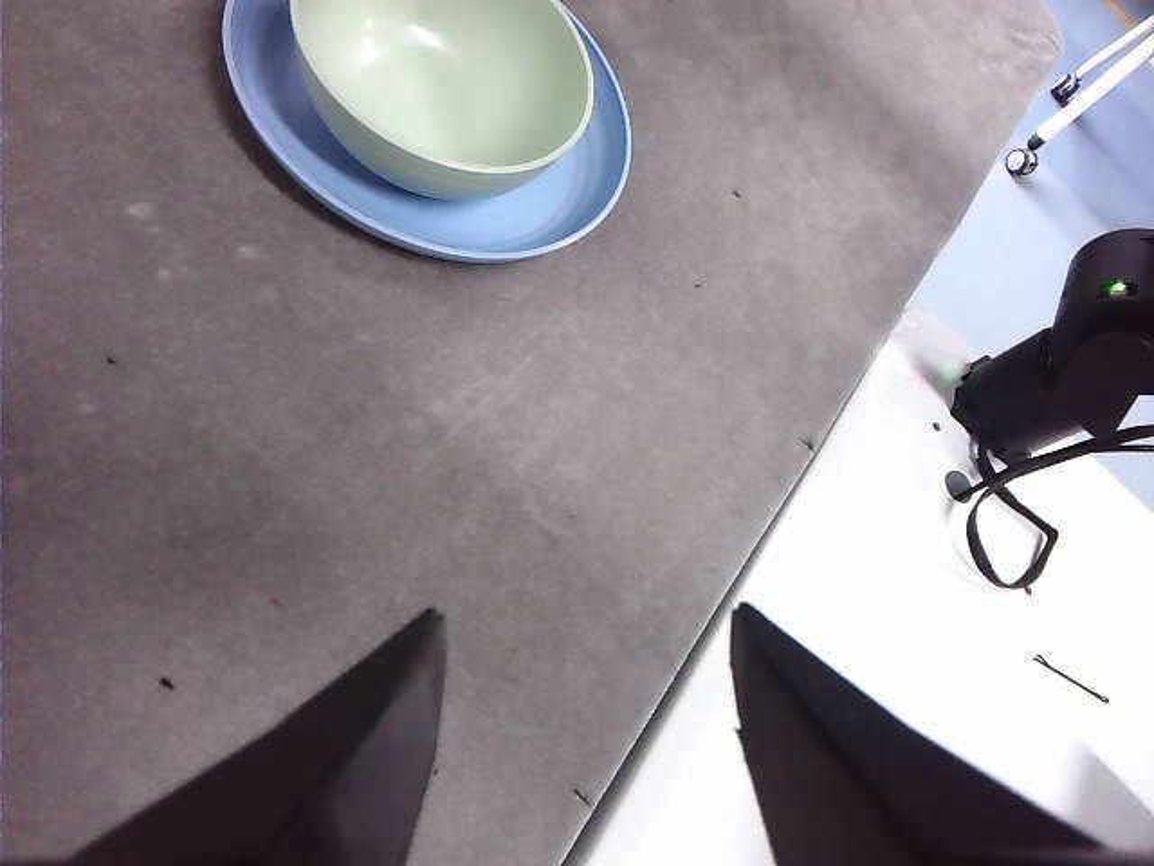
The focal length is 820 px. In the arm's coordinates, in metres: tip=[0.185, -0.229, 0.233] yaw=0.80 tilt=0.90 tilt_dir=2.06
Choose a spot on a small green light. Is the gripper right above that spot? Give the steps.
Small green light: pixel (1117, 289)
Where the gripper would land: (381, 773)
Offset right in the image ≈ 0.306 m
Offset up in the image ≈ 0.213 m
Image right, in the arm's axes = (cos(yaw), sin(yaw)) = (cos(0.80), sin(0.80)) = (0.697, 0.717)
Image up, in the arm's axes = (-sin(yaw), cos(yaw)) = (-0.717, 0.697)
Move = offset right · image right + offset up · image up = 0.306 · (0.697, 0.717) + 0.213 · (-0.717, 0.697) = (0.061, 0.368) m
Goal = tip + move = (0.185, -0.229) + (0.061, 0.368) = (0.246, 0.139) m
Length of the move = √(0.061² + 0.368²) = 0.373 m
Lined up (within 0.02 m)? 0.373 ≥ 0.02, so no
